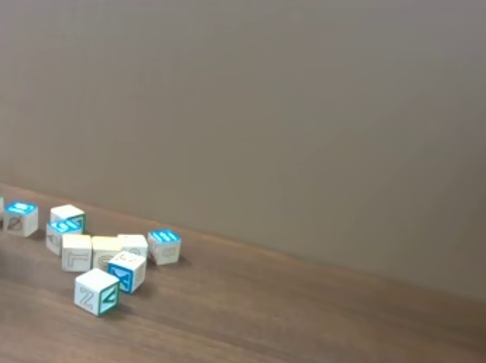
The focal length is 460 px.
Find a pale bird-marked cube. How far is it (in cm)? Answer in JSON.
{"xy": [96, 290], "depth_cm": 42.0}
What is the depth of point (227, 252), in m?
0.605
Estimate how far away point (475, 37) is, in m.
0.498
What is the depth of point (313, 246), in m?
0.632
